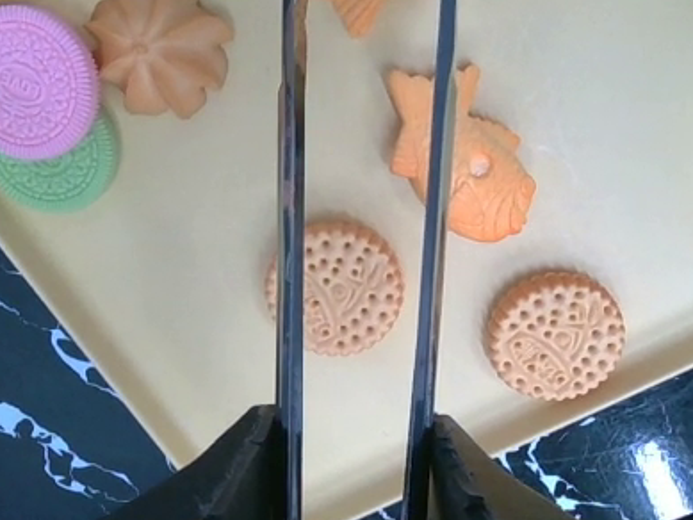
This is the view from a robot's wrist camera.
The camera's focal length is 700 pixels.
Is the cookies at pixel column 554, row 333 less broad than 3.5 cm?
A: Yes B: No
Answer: B
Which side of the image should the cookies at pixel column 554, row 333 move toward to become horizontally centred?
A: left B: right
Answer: A
